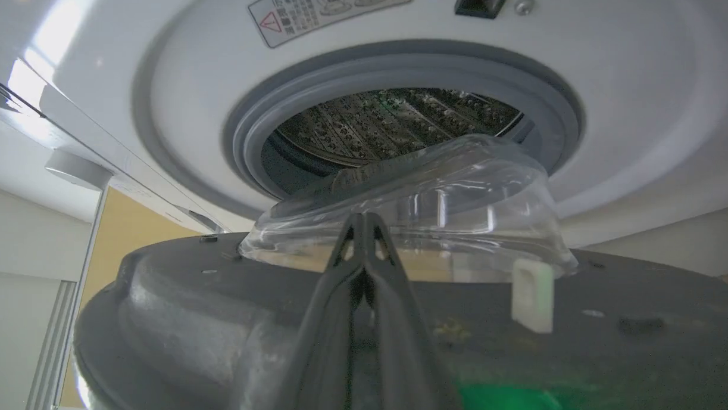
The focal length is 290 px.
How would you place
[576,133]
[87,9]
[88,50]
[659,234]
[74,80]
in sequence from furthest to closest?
[659,234], [576,133], [74,80], [88,50], [87,9]

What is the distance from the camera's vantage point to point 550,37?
0.505 feet

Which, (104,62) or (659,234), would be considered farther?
(659,234)

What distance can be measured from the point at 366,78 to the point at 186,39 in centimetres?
9.9

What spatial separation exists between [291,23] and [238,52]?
37 mm

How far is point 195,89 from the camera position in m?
0.182

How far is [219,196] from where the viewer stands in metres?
0.350

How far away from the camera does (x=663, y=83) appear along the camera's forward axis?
0.588 ft

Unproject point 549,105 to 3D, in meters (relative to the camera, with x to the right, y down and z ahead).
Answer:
(0.132, -0.071, 0.206)

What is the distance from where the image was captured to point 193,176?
0.978 feet

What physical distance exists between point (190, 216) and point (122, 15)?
15.04 inches

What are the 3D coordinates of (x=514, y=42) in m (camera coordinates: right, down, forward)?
(0.082, -0.088, 0.157)

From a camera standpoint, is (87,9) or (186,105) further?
(186,105)

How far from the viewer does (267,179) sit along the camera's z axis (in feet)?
1.038

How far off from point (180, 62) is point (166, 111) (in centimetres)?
5.6

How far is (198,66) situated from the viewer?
165 millimetres

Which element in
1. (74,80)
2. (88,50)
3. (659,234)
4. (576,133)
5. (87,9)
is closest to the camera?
(87,9)

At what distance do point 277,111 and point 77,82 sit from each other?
0.380 ft

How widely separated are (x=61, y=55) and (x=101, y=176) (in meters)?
0.195

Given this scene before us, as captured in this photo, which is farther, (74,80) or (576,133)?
(576,133)

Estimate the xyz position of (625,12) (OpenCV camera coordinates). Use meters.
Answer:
(0.129, -0.095, 0.138)

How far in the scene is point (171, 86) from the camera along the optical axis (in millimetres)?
178

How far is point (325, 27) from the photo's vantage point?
147 millimetres
